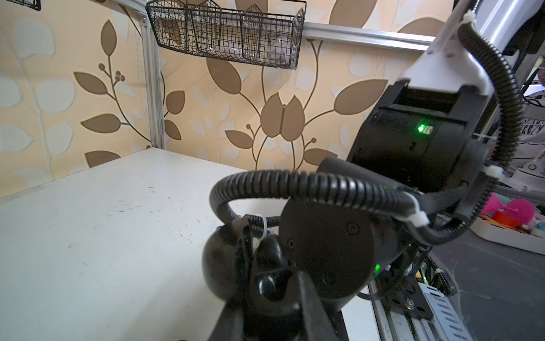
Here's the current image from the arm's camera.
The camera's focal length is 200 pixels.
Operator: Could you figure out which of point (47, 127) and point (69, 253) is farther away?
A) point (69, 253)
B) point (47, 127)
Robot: B
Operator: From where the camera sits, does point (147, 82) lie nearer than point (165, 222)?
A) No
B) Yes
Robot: A
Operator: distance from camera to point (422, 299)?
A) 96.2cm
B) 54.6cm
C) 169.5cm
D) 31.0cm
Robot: D
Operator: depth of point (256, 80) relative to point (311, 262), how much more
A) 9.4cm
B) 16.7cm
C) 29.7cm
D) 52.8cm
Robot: D
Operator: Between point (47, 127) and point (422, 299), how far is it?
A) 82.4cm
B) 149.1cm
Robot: A
